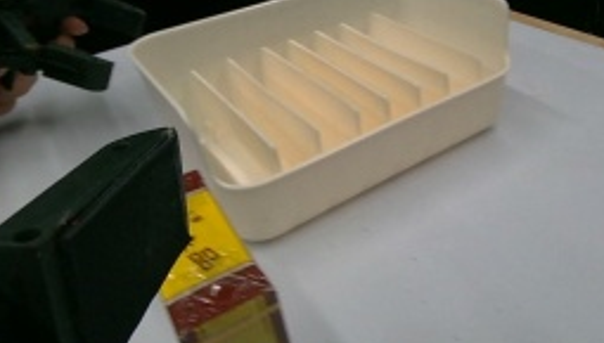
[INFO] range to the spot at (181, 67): 14.3 in.
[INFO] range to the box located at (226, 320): 4.8 in.
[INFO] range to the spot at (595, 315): 9.4 in.
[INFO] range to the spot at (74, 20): 15.7 in.
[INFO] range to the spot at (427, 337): 9.7 in.
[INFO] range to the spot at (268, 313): 5.1 in.
